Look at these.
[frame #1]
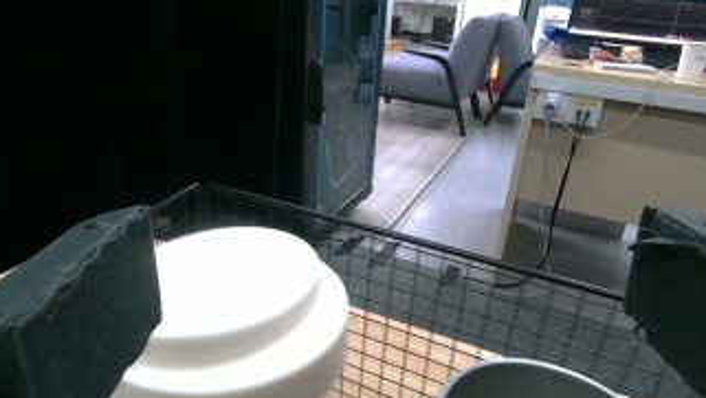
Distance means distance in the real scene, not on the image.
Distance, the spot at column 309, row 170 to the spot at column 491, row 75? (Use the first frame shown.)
It comes to 2.64 m.
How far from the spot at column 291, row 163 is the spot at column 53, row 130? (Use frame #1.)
Looks like 0.62 m.
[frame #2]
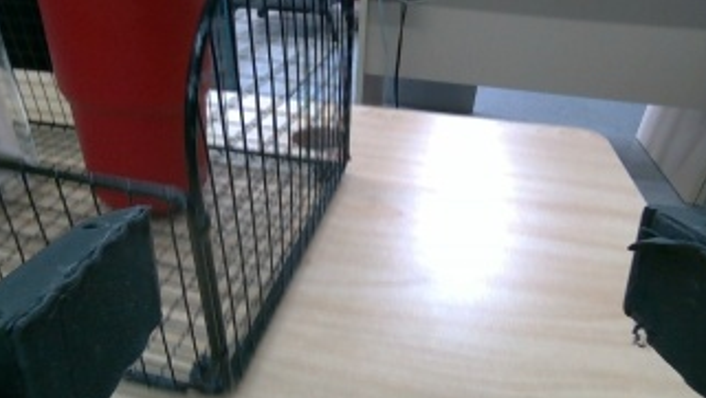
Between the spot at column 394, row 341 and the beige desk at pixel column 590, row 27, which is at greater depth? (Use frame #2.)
The beige desk at pixel column 590, row 27 is deeper.
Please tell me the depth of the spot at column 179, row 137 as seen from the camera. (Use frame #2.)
Approximately 0.27 m.
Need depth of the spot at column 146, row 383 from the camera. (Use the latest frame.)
0.20 m, roughly.
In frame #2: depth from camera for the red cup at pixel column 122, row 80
Somewhere near 0.24 m.
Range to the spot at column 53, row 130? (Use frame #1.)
The spot at column 53, row 130 sits about 1.17 m away.
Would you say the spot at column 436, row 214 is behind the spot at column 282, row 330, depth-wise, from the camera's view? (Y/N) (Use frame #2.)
Y
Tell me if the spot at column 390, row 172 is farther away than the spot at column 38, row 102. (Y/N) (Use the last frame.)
N
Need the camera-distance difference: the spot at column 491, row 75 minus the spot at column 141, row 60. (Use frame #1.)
by 2.33 m
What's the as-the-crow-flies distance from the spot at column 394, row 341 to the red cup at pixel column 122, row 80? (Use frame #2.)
approx 0.19 m
